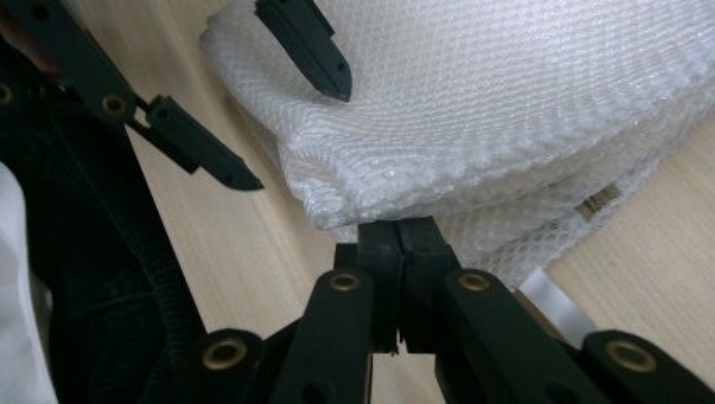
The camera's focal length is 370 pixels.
is the spot at pixel (235,34) closer than 0.23 m to the camera
True or false?
true
distance camera the spot at pixel (73,204)
Give it in m. Just the number.
0.201
Find the real distance, not the image one, between the spot at pixel (59,51) and the spot at pixel (417,192). Give it in m. Just the number.
0.100
Less than 0.3 m from the camera: is that where the spot at pixel (284,54) is? True or false?
true
what depth is the spot at pixel (688,266) at
Give it in m. Just the number.
0.121
